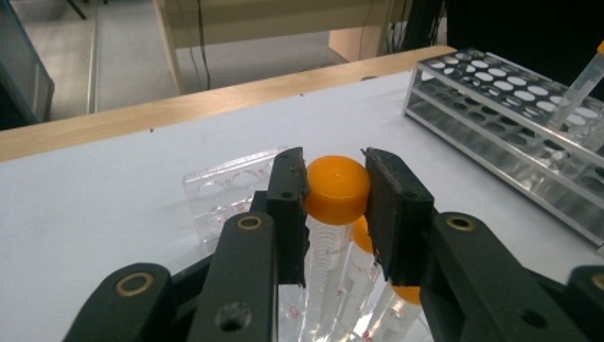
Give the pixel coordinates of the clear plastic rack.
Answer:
[221, 192]

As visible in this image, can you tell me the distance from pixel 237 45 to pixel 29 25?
1.72 m

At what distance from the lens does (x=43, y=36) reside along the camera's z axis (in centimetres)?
230.8

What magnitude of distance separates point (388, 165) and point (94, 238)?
0.847ft

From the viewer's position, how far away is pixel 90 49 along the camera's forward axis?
2.18 m

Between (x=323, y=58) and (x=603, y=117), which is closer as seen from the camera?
(x=603, y=117)

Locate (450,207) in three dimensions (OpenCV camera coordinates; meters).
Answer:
(0.140, 0.034, 0.294)

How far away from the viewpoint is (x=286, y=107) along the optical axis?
1.349 feet

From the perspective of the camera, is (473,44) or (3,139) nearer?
(3,139)

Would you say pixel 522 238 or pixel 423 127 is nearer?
pixel 522 238

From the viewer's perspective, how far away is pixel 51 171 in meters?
0.31

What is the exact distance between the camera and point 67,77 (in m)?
1.86

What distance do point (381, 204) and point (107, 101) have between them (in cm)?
196.2

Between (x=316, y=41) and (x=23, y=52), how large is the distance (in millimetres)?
1765

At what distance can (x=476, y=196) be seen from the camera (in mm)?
305

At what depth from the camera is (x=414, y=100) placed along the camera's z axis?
1.282 ft

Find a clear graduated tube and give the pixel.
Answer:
(336, 188)

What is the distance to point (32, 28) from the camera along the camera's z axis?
7.964 ft

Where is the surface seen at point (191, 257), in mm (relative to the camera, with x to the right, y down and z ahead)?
(-87, 68, 244)
